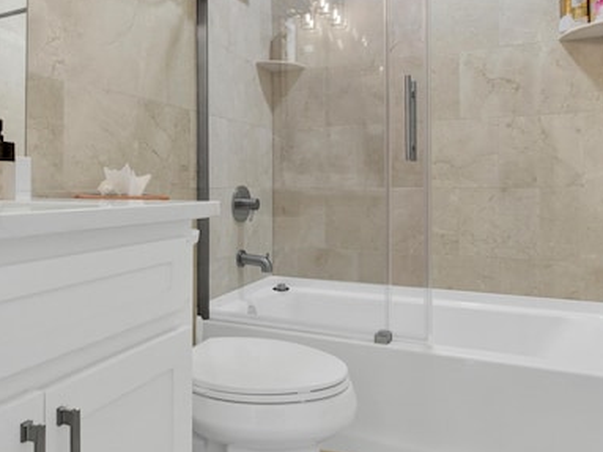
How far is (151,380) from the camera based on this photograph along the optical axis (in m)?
0.82

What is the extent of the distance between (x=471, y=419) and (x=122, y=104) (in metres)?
1.51

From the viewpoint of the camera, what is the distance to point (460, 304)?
2.22m

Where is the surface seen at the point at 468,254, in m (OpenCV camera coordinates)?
(0.76, 0.12, 2.32)

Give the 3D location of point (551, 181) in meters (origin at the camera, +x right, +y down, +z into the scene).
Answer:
(1.07, -0.20, 2.18)

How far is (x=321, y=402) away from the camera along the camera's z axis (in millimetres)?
1273

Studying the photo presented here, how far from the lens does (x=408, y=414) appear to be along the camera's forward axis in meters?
1.73

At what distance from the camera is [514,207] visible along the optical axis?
2246 millimetres

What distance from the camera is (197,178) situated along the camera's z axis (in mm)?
2048

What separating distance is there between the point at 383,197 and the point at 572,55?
1.00m

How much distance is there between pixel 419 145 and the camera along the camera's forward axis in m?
2.05

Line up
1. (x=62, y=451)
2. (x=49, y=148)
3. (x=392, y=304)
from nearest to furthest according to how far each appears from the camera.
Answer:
1. (x=62, y=451)
2. (x=49, y=148)
3. (x=392, y=304)

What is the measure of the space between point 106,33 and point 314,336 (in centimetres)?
128

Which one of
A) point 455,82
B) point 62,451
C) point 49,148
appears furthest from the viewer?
point 455,82

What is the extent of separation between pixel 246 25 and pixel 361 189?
88cm

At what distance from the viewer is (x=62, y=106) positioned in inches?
52.1

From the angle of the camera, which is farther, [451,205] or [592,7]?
[451,205]

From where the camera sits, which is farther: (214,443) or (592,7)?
(592,7)

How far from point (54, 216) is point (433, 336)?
5.99 ft

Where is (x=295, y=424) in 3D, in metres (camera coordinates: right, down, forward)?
(-0.02, 0.48, 1.24)

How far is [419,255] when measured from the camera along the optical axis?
214 cm

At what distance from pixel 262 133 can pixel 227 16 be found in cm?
52

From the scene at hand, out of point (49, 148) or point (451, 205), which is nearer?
point (49, 148)
